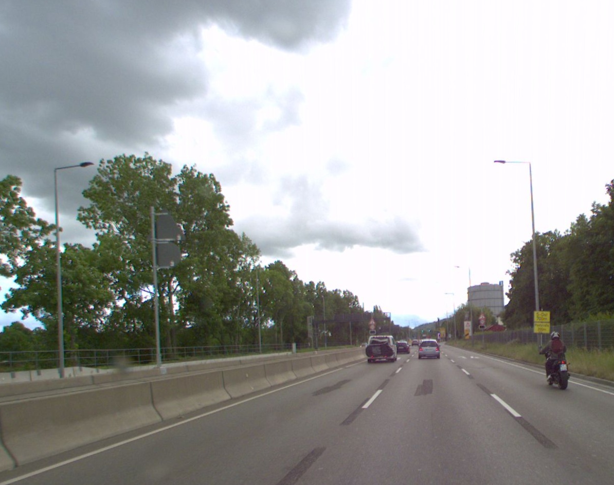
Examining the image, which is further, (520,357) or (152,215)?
(520,357)

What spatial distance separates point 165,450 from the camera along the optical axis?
7438 millimetres

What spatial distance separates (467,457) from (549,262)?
57.5m

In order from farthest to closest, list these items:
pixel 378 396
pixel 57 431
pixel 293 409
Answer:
pixel 378 396 → pixel 293 409 → pixel 57 431

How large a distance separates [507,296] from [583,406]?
53212 millimetres

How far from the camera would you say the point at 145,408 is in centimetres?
1011

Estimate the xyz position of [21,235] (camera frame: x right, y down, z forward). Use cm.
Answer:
(-1647, 1, 3559)

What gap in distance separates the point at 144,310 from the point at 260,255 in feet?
84.0

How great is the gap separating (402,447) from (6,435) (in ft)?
16.7

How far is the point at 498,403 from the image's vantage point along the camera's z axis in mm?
10420

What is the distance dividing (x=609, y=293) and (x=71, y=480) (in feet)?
122

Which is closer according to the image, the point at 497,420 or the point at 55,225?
the point at 497,420

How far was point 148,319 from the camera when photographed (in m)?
50.1

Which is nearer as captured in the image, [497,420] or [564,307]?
[497,420]

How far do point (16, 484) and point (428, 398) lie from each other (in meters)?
8.45

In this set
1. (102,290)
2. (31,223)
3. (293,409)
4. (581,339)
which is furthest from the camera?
(102,290)

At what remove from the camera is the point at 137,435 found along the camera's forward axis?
8.83 m

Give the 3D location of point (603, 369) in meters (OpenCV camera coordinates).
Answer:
(9.73, 3.97, 14.42)

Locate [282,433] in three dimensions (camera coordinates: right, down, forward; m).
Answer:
(-0.39, 3.11, 8.17)

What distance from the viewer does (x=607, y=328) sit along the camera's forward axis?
79.2 ft

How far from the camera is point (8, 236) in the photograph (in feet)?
108

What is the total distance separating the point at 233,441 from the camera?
7.77m

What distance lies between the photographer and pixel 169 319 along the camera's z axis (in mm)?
51535
